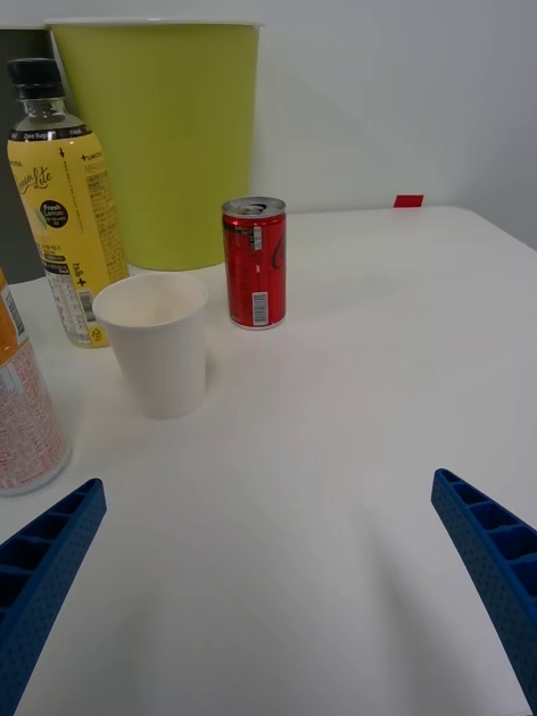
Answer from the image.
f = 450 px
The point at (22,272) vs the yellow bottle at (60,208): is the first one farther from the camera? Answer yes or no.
yes
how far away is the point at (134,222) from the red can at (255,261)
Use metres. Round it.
about 0.19 metres
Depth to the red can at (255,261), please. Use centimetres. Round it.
about 36 centimetres
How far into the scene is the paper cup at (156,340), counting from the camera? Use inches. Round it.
about 10 inches
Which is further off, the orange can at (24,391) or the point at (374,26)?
the point at (374,26)
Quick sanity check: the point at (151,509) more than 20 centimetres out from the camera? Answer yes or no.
yes
